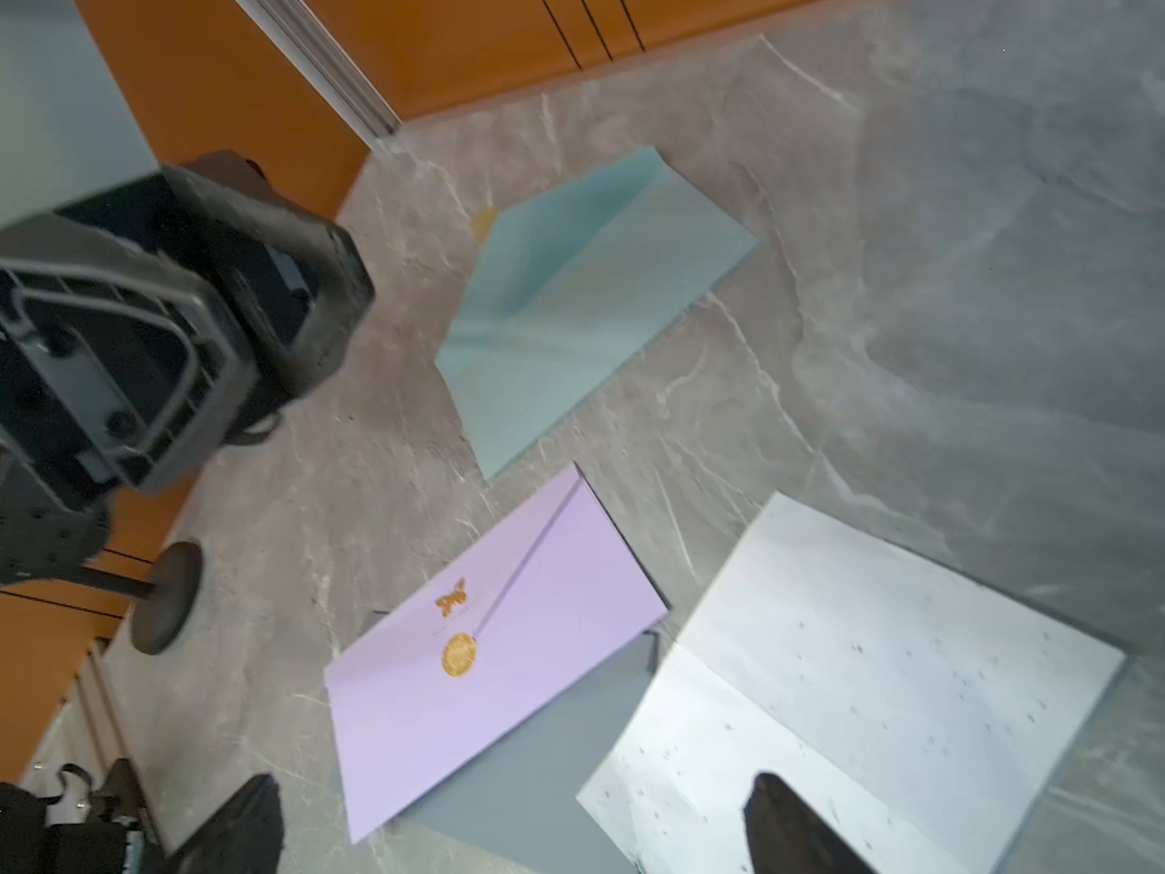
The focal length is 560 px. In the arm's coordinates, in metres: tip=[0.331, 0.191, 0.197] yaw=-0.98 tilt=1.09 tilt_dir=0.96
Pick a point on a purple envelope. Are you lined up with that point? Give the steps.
Purple envelope: pixel (548, 596)
Where the gripper would land, going straight down: (776, 818)
Offset right in the picture ≈ -0.100 m
Offset up in the picture ≈ 0.104 m
Picture right, in the arm's axes = (cos(yaw), sin(yaw)) = (cos(-0.98), sin(-0.98)) = (0.557, -0.830)
Picture up, in the arm's axes = (-sin(yaw), cos(yaw)) = (0.830, 0.557)
Move = offset right · picture right + offset up · picture up = -0.100 · (0.557, -0.830) + 0.104 · (0.830, 0.557) = (0.031, 0.141) m
Target = tip + move = (0.331, 0.191) + (0.031, 0.141) = (0.362, 0.332) m
Length of the move = √(0.031² + 0.141²) = 0.144 m
Lined up (within 0.02 m)? 0.144 ≥ 0.02, so no
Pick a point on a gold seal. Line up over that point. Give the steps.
Gold seal: pixel (459, 651)
Where the gripper would land, going straight down: (776, 818)
Offset right in the picture ≈ -0.161 m
Offset up in the picture ≈ 0.081 m
Picture right, in the arm's axes = (cos(yaw), sin(yaw)) = (cos(-0.98), sin(-0.98)) = (0.557, -0.830)
Picture up, in the arm's axes = (-sin(yaw), cos(yaw)) = (0.830, 0.557)
Move = offset right · picture right + offset up · picture up = -0.161 · (0.557, -0.830) + 0.081 · (0.830, 0.557) = (-0.022, 0.179) m
Target = tip + move = (0.331, 0.191) + (-0.022, 0.179) = (0.309, 0.370) m
Length of the move = √((-0.022)² + 0.179²) = 0.180 m
Already lined up (within 0.02 m)? 0.180 ≥ 0.02, so no
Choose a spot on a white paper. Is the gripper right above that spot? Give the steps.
White paper: pixel (852, 672)
Where the gripper would land, going straight down: (776, 818)
Offset right in the picture ≈ 0.041 m
Offset up in the picture ≈ 0.049 m
Picture right, in the arm's axes = (cos(yaw), sin(yaw)) = (cos(-0.98), sin(-0.98)) = (0.557, -0.830)
Picture up, in the arm's axes = (-sin(yaw), cos(yaw)) = (0.830, 0.557)
Move = offset right · picture right + offset up · picture up = 0.041 · (0.557, -0.830) + 0.049 · (0.830, 0.557) = (0.064, -0.007) m
Target = tip + move = (0.331, 0.191) + (0.064, -0.007) = (0.395, 0.184) m
Length of the move = √(0.064² + (-0.007)²) = 0.064 m
Lined up (within 0.02 m)? 0.064 ≥ 0.02, so no
